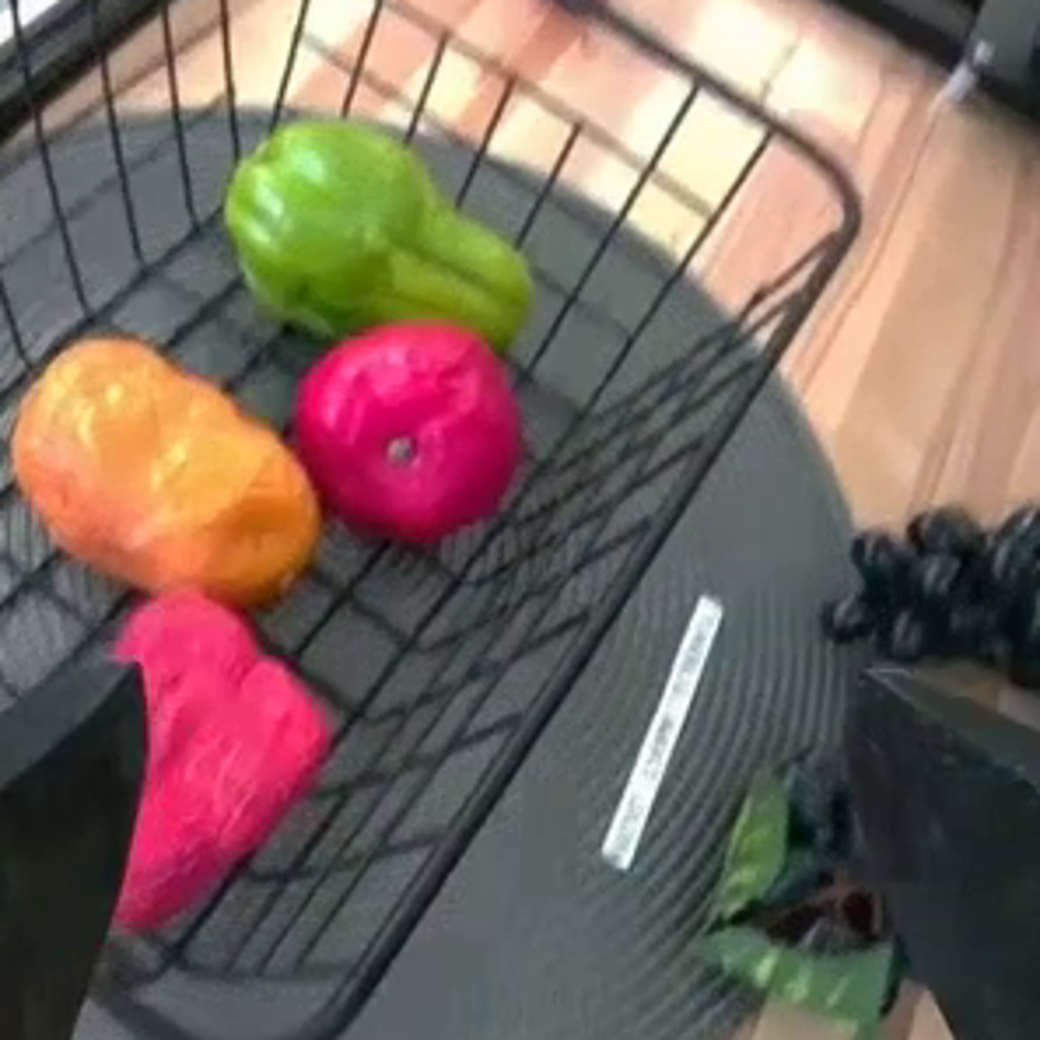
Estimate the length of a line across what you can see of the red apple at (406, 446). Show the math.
Physical size: about 6.2 cm
Endpoints: (406, 327), (406, 541)
Size in the image = 541 - 327 = 214 px
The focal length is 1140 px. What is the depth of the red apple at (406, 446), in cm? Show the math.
Distance from the camera = focal length * physical size / size in the image = 1140 * 6.2 / 214 = 33.0 cm
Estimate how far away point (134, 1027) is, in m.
0.18
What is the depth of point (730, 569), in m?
0.39
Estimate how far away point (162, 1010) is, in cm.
28.8
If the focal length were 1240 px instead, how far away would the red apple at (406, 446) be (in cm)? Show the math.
Distance from the camera = focal length * physical size / size in the image = 1240 * 6.2 / 214 = 35.9 cm
